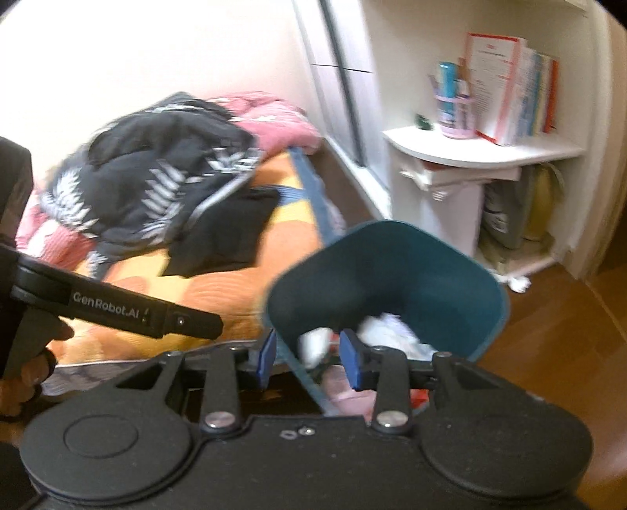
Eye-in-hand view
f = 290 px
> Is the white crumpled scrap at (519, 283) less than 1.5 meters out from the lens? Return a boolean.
True
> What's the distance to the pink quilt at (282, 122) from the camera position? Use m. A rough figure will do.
0.81 meters.
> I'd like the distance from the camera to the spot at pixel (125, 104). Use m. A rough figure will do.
1.32 meters.
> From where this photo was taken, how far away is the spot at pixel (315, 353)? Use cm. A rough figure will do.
36 centimeters.
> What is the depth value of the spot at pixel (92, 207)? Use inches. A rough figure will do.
24 inches.
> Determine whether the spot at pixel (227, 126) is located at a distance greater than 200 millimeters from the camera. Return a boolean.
True
